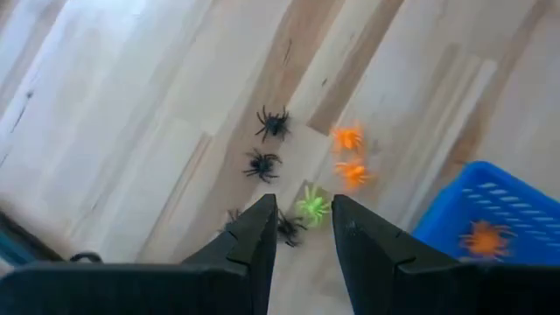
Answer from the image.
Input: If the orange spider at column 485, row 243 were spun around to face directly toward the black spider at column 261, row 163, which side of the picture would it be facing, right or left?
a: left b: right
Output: a
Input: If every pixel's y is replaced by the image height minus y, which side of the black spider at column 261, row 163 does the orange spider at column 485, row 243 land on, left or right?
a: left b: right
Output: b
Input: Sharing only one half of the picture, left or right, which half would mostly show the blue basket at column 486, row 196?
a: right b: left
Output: a
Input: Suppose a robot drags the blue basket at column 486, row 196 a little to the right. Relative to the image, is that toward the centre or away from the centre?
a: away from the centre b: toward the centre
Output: a
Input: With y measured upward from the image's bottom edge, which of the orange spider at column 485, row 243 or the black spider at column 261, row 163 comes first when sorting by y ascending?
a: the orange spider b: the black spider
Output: a
